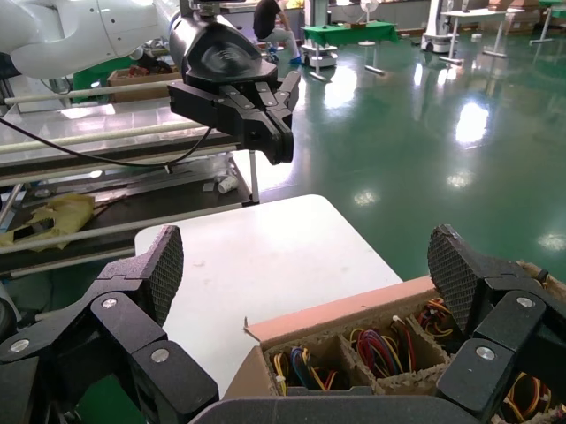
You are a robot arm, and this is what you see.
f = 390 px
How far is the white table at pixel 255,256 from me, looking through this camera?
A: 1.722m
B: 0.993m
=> B: 0.993m
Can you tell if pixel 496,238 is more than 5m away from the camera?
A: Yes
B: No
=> B: No
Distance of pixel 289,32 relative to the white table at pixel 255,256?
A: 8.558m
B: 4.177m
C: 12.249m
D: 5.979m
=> D: 5.979m
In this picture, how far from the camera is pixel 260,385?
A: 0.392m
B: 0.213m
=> A: 0.392m
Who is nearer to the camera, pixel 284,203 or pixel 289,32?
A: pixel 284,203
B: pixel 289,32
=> A: pixel 284,203
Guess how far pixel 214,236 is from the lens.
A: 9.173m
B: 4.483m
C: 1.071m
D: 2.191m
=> C: 1.071m
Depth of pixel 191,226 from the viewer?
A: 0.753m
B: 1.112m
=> B: 1.112m
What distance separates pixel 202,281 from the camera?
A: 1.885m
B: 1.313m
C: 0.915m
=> C: 0.915m
